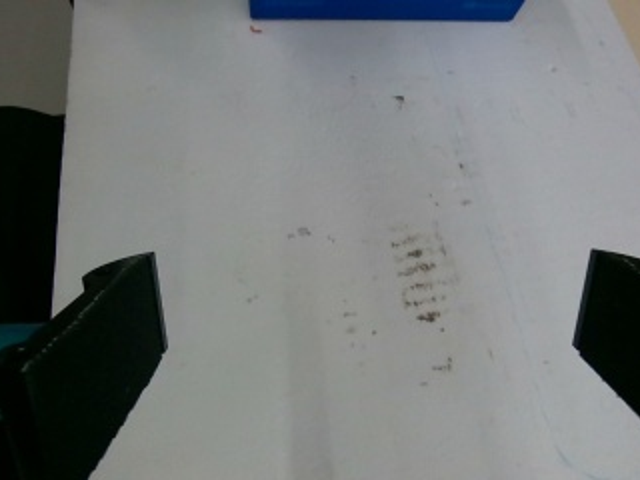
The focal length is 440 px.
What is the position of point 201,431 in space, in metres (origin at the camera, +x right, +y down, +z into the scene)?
(-0.070, 0.112, 0.253)

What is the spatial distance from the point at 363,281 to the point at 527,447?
14.6 cm

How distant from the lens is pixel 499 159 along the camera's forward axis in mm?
349

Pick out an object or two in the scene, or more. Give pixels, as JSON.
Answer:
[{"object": "box", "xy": [389, 11]}]

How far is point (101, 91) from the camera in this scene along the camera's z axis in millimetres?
331

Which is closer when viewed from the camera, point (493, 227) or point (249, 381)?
point (249, 381)

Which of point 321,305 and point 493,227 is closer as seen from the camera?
point 321,305

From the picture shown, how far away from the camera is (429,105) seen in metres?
0.360

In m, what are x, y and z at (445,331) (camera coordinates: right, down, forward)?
(0.084, 0.061, 0.292)

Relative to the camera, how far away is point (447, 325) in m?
0.294

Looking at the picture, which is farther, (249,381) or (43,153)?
(43,153)

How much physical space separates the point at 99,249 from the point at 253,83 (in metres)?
0.172

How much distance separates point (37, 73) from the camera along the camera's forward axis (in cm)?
115.4

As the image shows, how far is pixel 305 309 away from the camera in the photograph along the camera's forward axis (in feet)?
0.940

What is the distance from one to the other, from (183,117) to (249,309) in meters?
0.157

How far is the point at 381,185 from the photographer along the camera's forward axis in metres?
0.327

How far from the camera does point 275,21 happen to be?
1.229 feet

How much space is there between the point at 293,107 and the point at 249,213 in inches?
3.86
